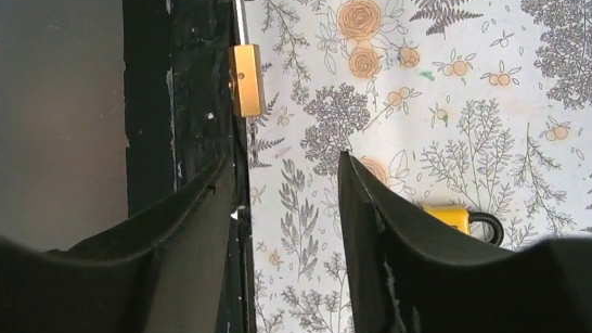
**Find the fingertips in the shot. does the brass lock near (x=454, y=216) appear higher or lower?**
The brass lock near (x=454, y=216) is lower in the shot.

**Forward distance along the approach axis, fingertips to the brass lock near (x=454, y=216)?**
7.0cm or so.

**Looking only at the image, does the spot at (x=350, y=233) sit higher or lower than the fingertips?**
In the image, the spot at (x=350, y=233) appears lower than the fingertips.

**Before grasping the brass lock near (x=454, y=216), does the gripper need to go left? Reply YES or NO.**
NO

